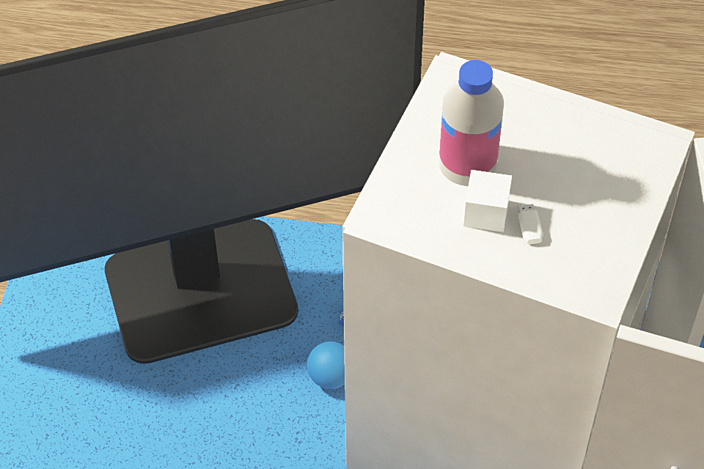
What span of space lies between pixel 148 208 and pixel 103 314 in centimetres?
21.5

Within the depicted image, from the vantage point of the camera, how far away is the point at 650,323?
5.641ft

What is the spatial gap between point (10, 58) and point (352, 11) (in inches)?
62.58

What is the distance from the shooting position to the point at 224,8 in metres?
3.134

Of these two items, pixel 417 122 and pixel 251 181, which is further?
pixel 251 181

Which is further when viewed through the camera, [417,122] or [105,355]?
[105,355]

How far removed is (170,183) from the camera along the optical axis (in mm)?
1756

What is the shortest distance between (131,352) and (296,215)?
3.189ft

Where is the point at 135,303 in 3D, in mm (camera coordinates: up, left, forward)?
(-87, 271, 1930)

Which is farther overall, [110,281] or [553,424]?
[110,281]

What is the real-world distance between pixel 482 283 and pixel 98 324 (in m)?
0.690

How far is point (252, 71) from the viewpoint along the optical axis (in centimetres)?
164.9

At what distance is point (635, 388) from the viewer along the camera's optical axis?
1.408 metres

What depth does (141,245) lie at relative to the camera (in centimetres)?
183.2

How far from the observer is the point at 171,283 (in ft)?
6.387

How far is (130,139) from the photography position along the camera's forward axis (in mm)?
1675

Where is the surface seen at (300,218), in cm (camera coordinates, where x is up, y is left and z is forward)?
(3.0, 9.4, 282.4)
